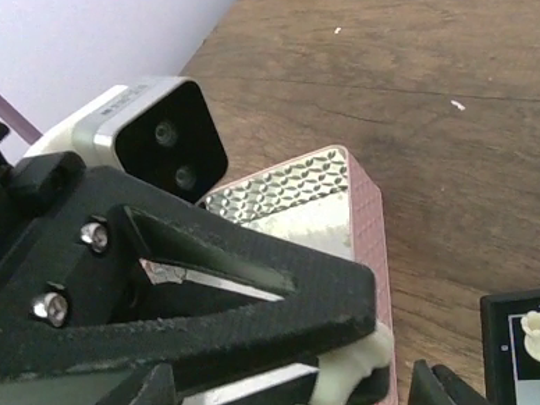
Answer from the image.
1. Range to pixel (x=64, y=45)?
63.7 cm
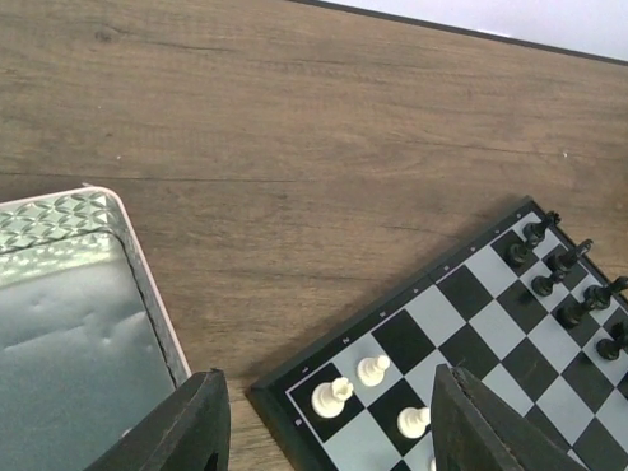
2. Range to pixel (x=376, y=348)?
29.8 cm
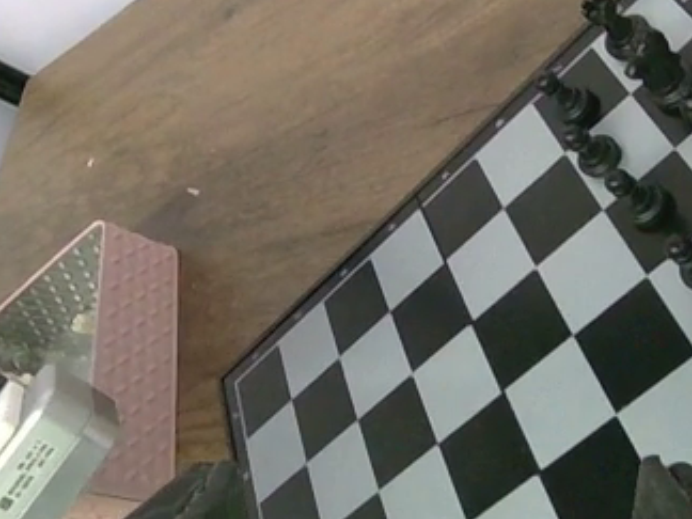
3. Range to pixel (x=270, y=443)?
37.0 cm
